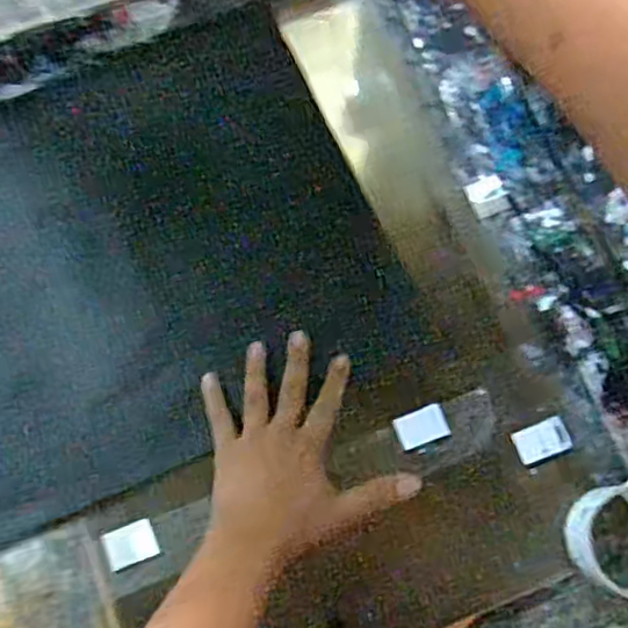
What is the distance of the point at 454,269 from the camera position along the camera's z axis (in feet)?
2.148

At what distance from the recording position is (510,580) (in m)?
0.593

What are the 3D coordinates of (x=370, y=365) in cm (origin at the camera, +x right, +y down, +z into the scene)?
(4.9, 4.4, 62.5)

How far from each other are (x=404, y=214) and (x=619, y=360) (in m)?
0.223

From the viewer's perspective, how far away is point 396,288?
646 mm

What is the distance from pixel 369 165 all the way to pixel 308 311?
14.5cm

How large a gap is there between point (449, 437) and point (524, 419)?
0.067m

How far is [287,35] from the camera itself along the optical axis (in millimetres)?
680

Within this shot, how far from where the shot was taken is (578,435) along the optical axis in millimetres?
615

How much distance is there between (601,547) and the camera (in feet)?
1.988

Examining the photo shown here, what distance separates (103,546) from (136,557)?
0.030 m

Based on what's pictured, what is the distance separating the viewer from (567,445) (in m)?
0.613

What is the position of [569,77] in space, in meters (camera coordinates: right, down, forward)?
(0.076, -0.070, 0.218)

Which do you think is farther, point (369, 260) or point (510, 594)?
point (369, 260)

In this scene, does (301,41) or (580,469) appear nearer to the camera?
(580,469)

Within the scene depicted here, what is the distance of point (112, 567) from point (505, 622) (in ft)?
1.044

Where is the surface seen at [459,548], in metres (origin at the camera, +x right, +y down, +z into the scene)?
(0.120, 0.193, 0.601)

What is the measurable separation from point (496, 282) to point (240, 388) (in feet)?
0.800

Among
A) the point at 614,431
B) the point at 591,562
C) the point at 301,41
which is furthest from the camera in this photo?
the point at 301,41

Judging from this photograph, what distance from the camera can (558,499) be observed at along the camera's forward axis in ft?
1.980

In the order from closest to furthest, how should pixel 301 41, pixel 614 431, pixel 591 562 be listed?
pixel 591 562 → pixel 614 431 → pixel 301 41

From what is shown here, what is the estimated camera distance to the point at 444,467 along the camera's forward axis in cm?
61.5
